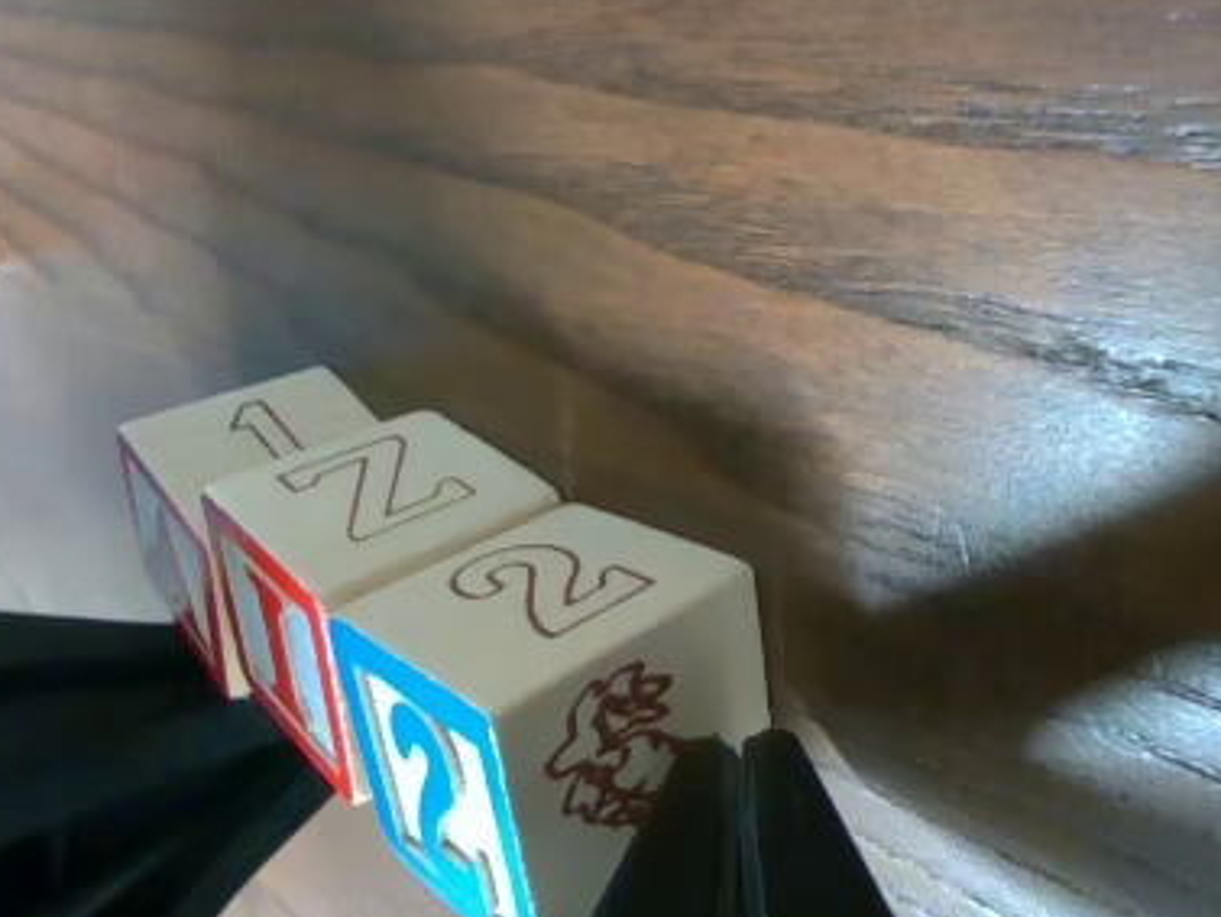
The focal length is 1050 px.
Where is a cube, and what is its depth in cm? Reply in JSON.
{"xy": [558, 656], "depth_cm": 8.7}
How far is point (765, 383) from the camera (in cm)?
9.1
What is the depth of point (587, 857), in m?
0.091
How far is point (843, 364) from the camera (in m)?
0.083
